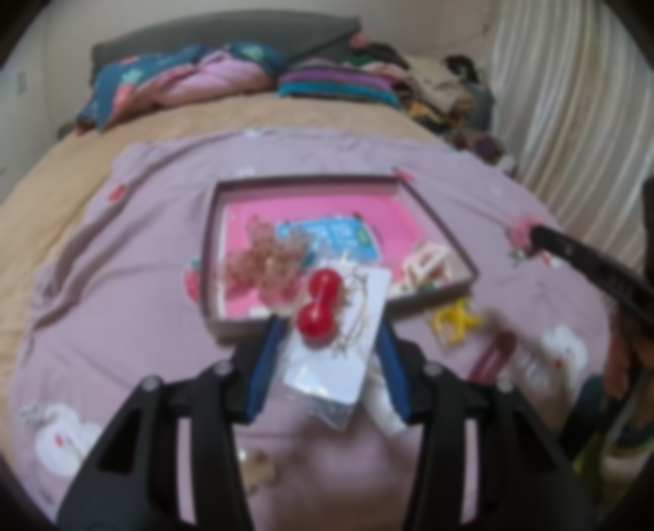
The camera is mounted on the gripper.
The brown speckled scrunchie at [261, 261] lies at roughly 9.7in from the camera.
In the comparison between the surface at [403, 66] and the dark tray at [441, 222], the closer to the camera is the dark tray at [441, 222].
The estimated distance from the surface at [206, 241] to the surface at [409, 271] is 9.1in.
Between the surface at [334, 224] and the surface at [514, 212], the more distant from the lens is the surface at [514, 212].
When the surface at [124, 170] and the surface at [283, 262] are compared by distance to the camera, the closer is the surface at [283, 262].
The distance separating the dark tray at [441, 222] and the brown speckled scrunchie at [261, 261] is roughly 9.8in.
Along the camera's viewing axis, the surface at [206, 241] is 9.8in out.
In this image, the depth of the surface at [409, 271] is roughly 11.1in.
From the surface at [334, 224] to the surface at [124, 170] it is 17.8in.
